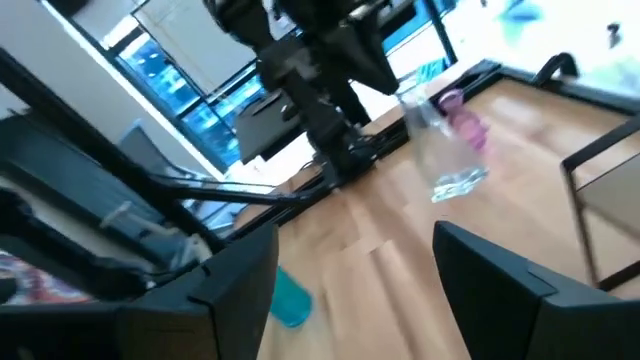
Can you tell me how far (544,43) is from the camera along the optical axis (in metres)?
2.205

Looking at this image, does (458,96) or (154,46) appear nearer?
(458,96)

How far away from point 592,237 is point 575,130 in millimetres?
191

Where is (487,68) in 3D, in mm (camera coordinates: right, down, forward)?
(344, -238, 689)

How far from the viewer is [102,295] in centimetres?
72.5

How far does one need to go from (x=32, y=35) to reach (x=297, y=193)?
340.4 cm

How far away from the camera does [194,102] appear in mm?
3294

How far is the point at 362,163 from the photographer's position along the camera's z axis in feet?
2.311

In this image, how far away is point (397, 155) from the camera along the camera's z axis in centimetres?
68.8

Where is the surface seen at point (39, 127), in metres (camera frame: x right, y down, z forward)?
(-2.351, -0.429, 2.622)

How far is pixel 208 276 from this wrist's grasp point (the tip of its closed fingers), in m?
0.055

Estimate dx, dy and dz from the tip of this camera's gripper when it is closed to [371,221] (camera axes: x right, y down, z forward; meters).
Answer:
(0.071, 0.057, 0.478)

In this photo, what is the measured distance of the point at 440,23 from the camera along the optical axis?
2.431 m

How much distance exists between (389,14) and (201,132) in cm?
291.9

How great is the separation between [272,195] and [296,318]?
290mm

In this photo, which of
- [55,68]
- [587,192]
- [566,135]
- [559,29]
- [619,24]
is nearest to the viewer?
[587,192]

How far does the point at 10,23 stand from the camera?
105.21 inches

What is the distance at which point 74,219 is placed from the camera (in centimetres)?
241.7

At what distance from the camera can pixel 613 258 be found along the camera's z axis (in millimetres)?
331

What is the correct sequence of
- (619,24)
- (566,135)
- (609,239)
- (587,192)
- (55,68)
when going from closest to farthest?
(587,192) < (609,239) < (566,135) < (619,24) < (55,68)

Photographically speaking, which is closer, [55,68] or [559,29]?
[559,29]

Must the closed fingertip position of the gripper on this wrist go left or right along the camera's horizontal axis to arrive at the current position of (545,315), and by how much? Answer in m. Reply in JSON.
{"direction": "right", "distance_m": 0.030}

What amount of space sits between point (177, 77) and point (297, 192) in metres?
2.947

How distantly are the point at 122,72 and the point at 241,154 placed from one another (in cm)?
278.9

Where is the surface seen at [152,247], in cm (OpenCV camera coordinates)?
(-140.3, 54.5, 259.6)

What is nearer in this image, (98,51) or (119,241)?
(119,241)

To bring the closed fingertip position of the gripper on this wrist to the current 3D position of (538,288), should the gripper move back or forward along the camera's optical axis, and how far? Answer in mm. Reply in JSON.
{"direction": "back", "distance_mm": 46}
